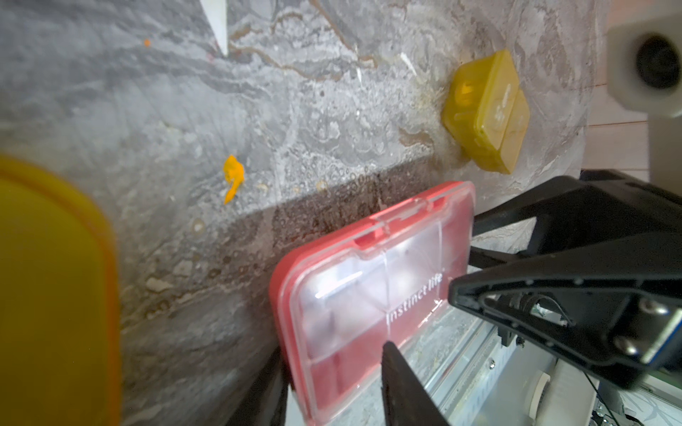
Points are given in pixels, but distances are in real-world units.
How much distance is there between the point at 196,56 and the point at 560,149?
0.41 metres

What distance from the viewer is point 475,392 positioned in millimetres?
261

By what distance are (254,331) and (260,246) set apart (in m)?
0.03

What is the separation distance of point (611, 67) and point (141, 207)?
26.57 inches

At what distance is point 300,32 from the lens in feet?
0.26

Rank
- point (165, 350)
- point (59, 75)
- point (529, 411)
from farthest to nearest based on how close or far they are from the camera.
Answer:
point (529, 411)
point (165, 350)
point (59, 75)

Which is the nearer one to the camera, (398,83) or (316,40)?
(316,40)

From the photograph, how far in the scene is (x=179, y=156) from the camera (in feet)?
0.21

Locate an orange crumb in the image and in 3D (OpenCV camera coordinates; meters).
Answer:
(232, 177), at (-0.031, -0.012, 0.073)

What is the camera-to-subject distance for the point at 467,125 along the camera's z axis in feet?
0.40

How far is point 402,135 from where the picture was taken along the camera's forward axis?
0.12 metres

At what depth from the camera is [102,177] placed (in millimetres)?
56

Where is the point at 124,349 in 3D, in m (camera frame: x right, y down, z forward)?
(-0.057, 0.033, 0.064)

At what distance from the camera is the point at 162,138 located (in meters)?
0.06

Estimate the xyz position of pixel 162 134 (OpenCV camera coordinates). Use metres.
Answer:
(-0.044, -0.020, 0.061)

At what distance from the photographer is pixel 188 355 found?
0.244 ft

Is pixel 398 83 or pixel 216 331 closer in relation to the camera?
pixel 216 331

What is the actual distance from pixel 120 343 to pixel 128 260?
2.1cm

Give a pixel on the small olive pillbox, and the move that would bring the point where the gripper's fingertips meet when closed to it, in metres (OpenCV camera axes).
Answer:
(486, 110), offset (0.075, -0.100, 0.022)
